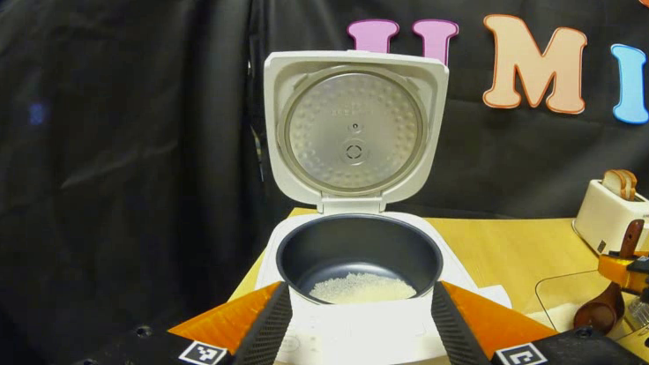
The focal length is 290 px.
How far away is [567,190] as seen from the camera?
59.5 centimetres

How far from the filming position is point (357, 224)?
15.30 inches

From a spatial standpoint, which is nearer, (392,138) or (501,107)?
(392,138)

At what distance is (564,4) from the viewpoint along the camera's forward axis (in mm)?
393

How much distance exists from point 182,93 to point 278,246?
17.44 inches

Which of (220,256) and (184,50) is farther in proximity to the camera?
(220,256)

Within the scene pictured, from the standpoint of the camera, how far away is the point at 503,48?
1.688 ft

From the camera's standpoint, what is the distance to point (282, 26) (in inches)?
26.34

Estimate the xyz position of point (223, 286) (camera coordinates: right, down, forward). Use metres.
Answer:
(-0.296, 0.333, 0.720)

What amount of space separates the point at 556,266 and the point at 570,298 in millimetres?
104

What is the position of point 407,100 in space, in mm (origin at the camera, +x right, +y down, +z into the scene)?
(101, -115, 321)

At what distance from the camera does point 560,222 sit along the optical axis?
1.838ft

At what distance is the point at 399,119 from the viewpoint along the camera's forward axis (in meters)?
0.34

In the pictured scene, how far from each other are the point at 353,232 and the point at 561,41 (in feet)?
2.47

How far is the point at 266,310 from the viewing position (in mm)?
117

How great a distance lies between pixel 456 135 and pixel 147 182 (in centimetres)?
73.3

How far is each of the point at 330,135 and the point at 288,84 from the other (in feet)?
0.30

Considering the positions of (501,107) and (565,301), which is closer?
(565,301)

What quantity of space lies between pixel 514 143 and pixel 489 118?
0.10 metres

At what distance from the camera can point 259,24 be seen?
672 millimetres

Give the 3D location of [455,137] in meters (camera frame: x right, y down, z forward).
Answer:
(0.337, -0.133, 0.663)
